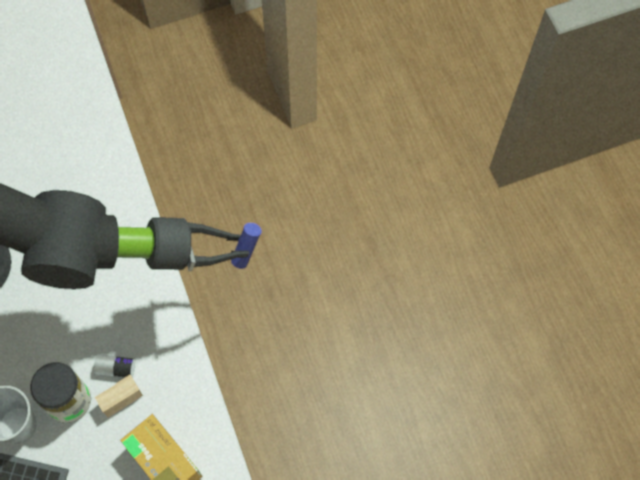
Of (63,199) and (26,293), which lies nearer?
(63,199)

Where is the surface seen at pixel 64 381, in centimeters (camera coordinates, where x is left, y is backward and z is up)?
(39.5, -158.1, -21.9)

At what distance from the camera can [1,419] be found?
1.663 metres

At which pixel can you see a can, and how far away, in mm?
(60, 392), 1575 mm

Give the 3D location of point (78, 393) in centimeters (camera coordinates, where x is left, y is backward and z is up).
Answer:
(37.6, -159.3, -23.9)

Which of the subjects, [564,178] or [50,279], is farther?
[564,178]

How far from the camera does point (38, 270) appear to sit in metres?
1.427

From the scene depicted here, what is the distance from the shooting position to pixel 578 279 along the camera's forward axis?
2750mm

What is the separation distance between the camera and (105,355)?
66.30 inches

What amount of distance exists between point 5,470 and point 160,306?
36.0cm

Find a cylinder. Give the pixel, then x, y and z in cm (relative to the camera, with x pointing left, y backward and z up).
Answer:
(247, 244), at (11.1, -155.9, -0.7)

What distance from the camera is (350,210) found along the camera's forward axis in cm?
282.4

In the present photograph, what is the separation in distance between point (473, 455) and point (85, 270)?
144.0cm

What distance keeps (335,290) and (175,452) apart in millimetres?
1196

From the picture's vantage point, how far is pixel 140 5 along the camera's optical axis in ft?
10.089

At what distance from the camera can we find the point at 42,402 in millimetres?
1569

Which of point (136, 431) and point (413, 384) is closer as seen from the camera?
point (136, 431)

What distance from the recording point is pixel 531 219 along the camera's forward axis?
2.815 meters

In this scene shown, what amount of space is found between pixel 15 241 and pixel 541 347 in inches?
64.42
